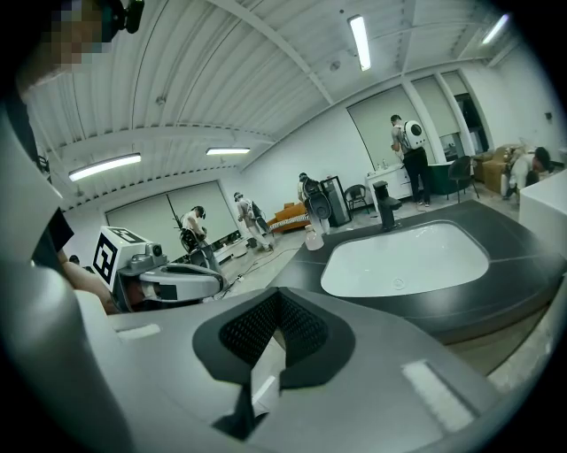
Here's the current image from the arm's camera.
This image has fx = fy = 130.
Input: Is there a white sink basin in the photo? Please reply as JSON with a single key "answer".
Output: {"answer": "yes"}
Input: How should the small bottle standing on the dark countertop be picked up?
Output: Grip it gently around its body and keep it upright so nothing spills.
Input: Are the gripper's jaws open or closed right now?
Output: The gripper looks closed, with the tips of its black fingers meeting.
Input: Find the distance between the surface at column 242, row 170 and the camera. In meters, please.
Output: 4.63 metres.
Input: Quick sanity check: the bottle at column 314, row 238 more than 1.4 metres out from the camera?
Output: No.
